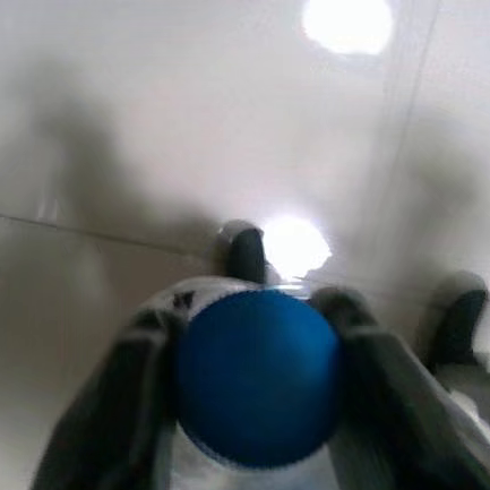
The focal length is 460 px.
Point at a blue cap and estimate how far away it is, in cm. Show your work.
Position in the image: (258, 355)
Edges: (258, 290), (258, 466)
Apparent size = 466 - 290 = 176 px
True size ~ 2.9 cm
Depth = focal length * true size / apparent size = 460 * 2.9 / 176 = 7.6 cm
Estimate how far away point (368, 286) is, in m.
0.586
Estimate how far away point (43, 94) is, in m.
0.545
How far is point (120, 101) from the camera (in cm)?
54.2
